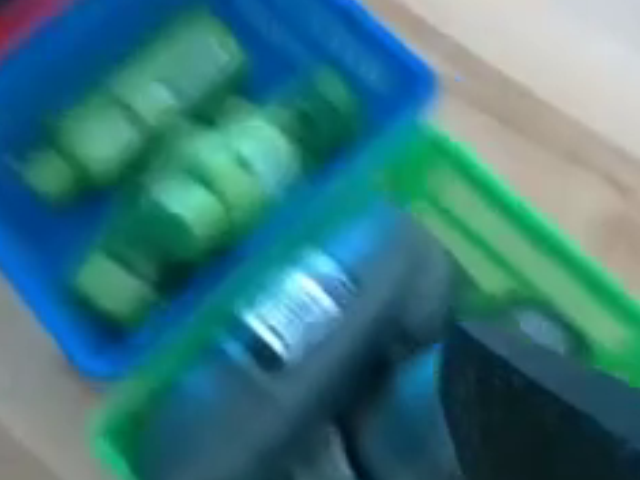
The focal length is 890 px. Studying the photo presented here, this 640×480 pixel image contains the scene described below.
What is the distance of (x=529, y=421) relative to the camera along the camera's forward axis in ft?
0.334

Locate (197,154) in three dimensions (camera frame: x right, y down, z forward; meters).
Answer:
(-0.042, -0.029, 0.296)

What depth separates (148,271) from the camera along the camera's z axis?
0.311m

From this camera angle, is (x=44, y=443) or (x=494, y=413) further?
(x=44, y=443)

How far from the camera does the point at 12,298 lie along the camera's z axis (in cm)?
33.5

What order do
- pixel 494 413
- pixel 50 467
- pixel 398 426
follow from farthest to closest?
pixel 50 467
pixel 398 426
pixel 494 413

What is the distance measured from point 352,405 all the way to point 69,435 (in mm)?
118

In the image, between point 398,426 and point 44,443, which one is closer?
point 398,426

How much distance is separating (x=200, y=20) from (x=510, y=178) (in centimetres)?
13.6

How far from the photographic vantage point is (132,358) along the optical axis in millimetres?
276

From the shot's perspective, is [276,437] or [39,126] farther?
[39,126]

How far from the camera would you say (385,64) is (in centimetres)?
31.9

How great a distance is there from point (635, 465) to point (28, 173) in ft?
0.916

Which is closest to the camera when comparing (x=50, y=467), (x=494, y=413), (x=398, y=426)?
(x=494, y=413)

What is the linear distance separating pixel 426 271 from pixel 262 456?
7.5 cm

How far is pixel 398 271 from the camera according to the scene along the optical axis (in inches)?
10.73

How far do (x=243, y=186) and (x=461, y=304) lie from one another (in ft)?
0.271

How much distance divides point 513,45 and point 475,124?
0.128 ft

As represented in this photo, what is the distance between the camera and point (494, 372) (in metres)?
0.112

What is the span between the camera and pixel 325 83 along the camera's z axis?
33.5cm

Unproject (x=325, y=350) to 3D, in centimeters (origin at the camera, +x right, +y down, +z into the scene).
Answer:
(0.0, 3.2, 26.2)

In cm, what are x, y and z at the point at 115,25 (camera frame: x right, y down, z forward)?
(-7.8, -8.1, 32.8)

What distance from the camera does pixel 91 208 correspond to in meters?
0.344
